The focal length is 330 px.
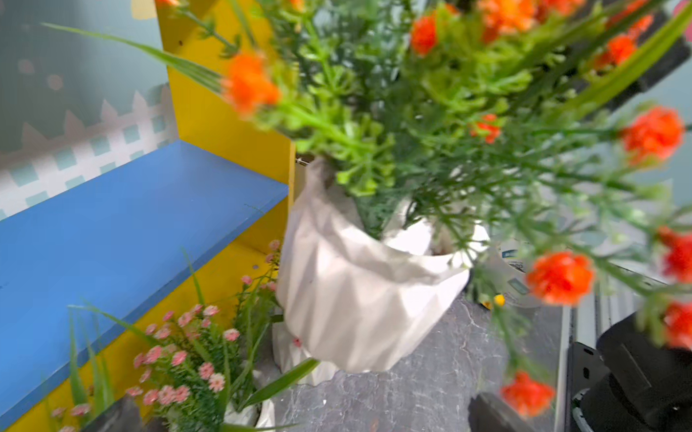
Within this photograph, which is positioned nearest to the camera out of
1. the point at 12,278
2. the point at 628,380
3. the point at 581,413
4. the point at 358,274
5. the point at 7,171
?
the point at 358,274

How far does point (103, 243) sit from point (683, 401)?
523 millimetres

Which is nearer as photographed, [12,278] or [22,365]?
[22,365]

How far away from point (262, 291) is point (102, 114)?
51.2cm

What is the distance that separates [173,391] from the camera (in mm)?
190

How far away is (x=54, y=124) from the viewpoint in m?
0.47

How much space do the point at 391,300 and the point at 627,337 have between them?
31.4 cm

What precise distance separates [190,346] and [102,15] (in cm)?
55.1

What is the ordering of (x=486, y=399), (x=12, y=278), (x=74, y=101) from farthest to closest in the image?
(x=74, y=101) → (x=12, y=278) → (x=486, y=399)

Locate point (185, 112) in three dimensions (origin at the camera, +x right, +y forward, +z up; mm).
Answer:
(-224, 437, 135)

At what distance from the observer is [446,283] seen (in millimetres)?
130

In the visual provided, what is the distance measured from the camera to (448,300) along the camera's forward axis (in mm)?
140

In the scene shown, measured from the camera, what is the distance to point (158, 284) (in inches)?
10.41

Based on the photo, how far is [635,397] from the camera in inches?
12.42

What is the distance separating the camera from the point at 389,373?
396mm

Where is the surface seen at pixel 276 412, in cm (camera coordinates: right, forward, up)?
(-7.5, 33.7, -19.8)

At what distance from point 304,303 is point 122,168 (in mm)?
374

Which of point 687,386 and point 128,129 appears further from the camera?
point 128,129

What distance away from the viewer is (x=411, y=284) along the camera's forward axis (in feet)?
0.41

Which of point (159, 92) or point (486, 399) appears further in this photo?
point (159, 92)

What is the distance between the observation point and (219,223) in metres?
0.34

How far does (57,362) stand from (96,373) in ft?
0.10

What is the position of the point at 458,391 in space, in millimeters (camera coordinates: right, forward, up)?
(128, 393, -192)
